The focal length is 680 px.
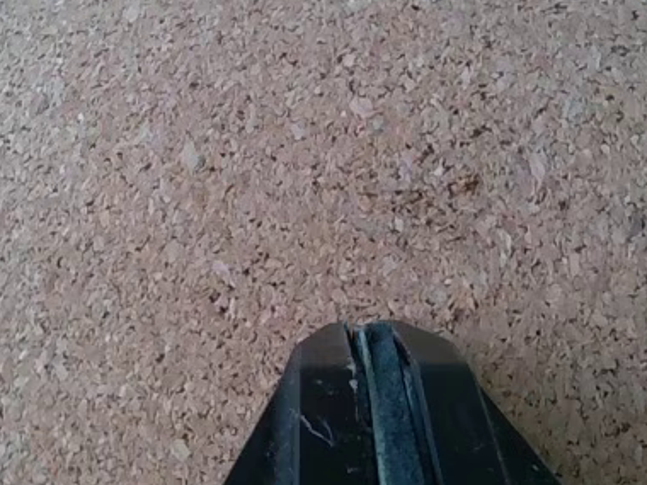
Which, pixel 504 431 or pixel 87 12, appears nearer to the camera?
pixel 504 431

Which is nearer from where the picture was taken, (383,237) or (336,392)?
(336,392)

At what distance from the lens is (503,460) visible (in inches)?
2.65

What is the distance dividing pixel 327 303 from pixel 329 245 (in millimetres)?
10

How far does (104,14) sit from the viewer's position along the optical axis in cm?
14.5

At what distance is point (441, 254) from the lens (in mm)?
112

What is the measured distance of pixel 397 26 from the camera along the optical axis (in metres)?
0.131

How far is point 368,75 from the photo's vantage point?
0.128 meters

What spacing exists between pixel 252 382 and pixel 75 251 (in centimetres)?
4.3

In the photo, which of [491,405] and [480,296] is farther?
[480,296]

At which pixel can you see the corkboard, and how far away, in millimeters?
(271, 106), 129 millimeters

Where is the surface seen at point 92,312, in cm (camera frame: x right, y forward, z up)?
(-4.1, 11.9, -1.3)

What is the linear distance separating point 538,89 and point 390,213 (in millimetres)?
34

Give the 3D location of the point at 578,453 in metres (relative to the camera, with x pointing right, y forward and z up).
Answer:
(0.037, 0.097, -0.031)

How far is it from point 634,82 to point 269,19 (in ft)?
0.225

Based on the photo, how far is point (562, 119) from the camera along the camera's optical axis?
118 millimetres

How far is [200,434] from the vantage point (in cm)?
10.7

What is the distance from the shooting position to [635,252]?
10.7cm
